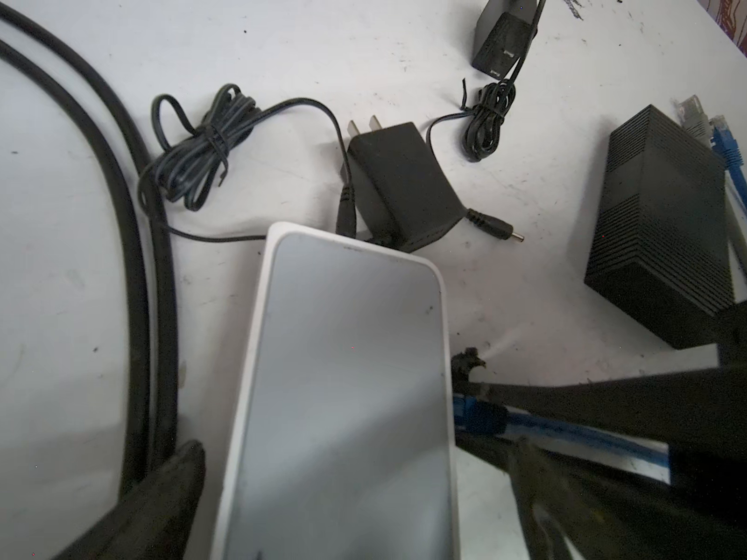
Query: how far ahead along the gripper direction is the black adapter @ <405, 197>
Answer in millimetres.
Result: Roughly 66 millimetres ahead of the tips.
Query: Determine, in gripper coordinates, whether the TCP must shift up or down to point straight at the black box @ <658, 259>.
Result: In the gripper's own frame, the vertical direction toward the black box @ <658, 259> is up.
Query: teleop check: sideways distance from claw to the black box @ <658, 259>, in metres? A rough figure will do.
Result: Close to 0.16 metres to the right.
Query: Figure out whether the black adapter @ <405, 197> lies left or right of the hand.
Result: Right!
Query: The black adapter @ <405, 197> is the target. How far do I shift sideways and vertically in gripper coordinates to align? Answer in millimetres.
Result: It's 22 millimetres to the right and 56 millimetres up in the gripper's frame.
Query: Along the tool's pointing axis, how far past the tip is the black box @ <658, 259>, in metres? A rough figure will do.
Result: 0.08 metres in the pointing direction.
